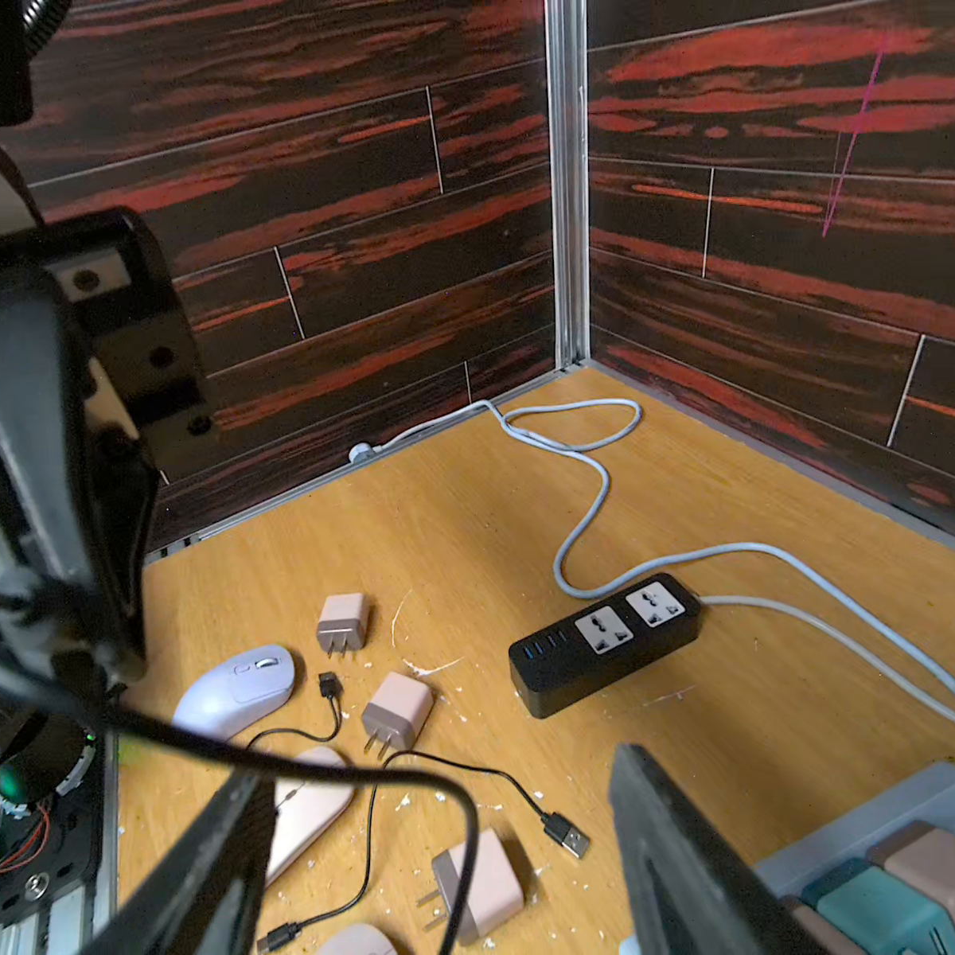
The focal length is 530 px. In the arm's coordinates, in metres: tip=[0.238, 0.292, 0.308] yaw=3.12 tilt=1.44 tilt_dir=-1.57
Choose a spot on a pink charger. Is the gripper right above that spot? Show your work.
Pink charger: at (947, 884)
Where the gripper would land: below the image
Error right in the image ≈ 0.202 m
Error up in the image ≈ 0.054 m
Image right, in the arm's axes = (cos(yaw), sin(yaw)) = (cos(3.12), sin(3.12)) = (-1.000, 0.022)
Image up, in the arm's axes = (-sin(yaw), cos(yaw)) = (-0.022, -1.000)
Move = error right * image right + error up * image up = 0.202 * (-1.000, 0.022) + 0.054 * (-0.022, -1.000) = (-0.203, -0.050) m
Target = tip + move = (0.238, 0.292) + (-0.203, -0.050) = (0.035, 0.242) m
Length of the move = sqrt((-0.203)^2 + (-0.050)^2) = 0.209 m
Lined up (within 0.02 m)? 0.209 >= 0.02, so no
